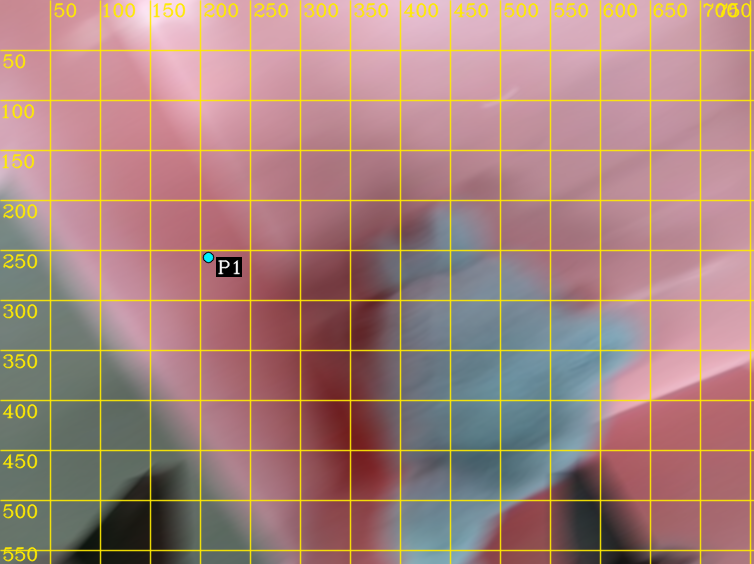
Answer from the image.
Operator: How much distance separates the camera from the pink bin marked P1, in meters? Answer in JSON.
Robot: {"value_m": 0.23}
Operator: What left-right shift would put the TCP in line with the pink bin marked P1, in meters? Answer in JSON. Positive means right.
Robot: {"right_m": -0.06}
